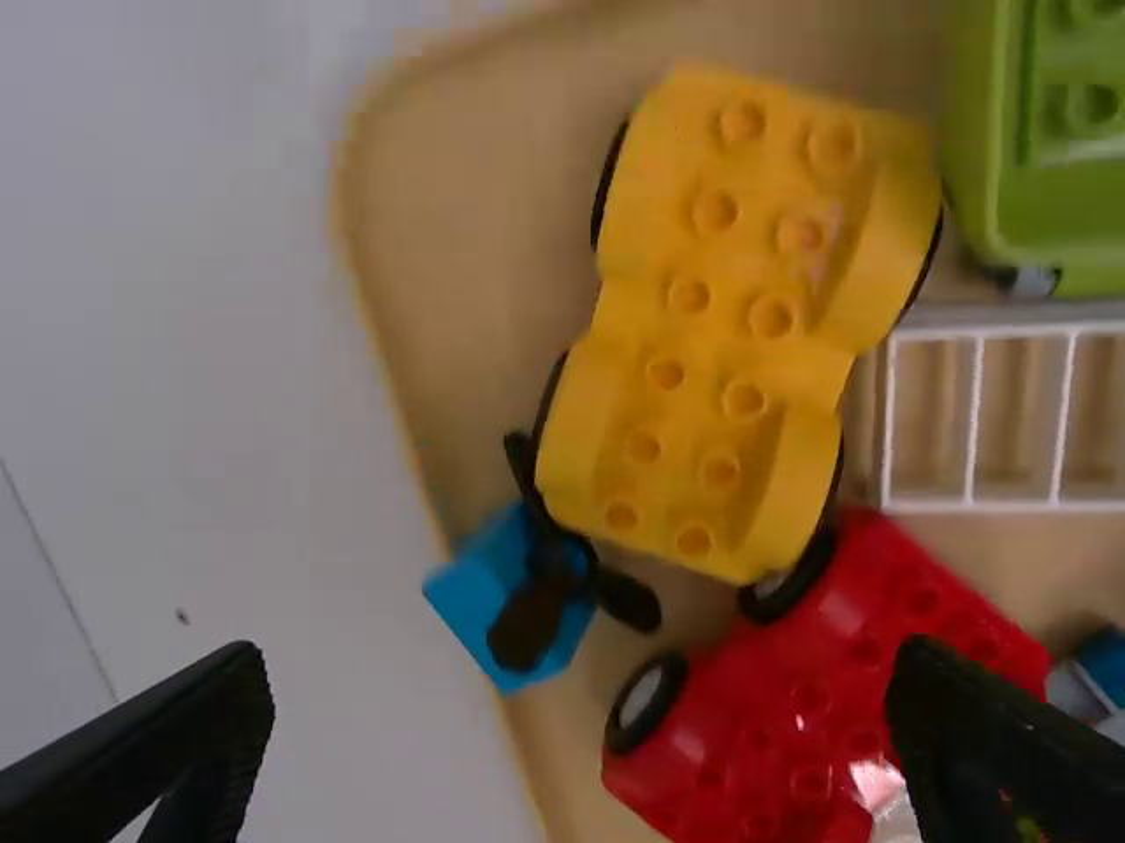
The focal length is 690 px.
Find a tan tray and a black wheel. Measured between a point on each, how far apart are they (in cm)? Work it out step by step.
Tan tray: at (475, 150), depth: about 15.6 cm
Black wheel: at (645, 698), depth: about 16.5 cm
Difference across the image: about 13.4 cm
Depth difference = 16.5 - 15.6 = 0.9 cm
Straight-line distance = sqrt(difference across the image^2 + depth difference^2) = sqrt(13.4^2 + 0.9^2) = 13.4 cm
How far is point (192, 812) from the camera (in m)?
0.080
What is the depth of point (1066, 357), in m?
0.133
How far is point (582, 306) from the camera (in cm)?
16.1
